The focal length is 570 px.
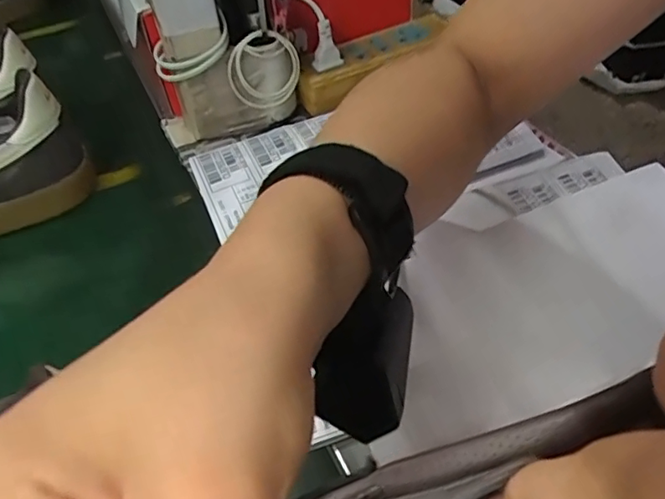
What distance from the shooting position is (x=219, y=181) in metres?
0.42

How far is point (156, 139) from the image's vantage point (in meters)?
0.51

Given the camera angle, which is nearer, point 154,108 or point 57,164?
point 57,164

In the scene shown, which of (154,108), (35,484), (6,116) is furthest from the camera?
(154,108)

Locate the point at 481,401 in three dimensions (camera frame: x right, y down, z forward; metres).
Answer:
(0.073, 0.074, 0.279)

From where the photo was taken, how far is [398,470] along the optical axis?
4.73 inches

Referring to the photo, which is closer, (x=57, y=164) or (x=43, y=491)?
(x=43, y=491)

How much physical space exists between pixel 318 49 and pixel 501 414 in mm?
328

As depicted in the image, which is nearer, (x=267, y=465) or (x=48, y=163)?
(x=267, y=465)

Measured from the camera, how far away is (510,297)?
12.54 inches

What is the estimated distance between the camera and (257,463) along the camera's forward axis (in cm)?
10.6

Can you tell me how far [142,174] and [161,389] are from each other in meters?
0.41

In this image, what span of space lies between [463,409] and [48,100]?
369 mm

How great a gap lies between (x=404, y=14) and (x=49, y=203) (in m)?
0.35

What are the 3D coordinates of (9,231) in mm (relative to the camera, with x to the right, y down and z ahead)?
(-255, -14, 451)

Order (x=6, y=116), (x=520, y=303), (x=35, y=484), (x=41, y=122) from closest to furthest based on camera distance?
(x=35, y=484)
(x=520, y=303)
(x=41, y=122)
(x=6, y=116)

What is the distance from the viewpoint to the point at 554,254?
33.6 cm

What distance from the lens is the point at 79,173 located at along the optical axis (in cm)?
47.8

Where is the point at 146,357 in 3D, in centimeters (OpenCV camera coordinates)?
(-4.0, 2.3, 12.3)

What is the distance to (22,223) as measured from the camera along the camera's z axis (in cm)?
45.4

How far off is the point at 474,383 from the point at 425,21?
0.38 metres

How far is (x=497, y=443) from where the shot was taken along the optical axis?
0.387 feet

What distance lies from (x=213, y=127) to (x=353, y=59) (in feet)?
0.43
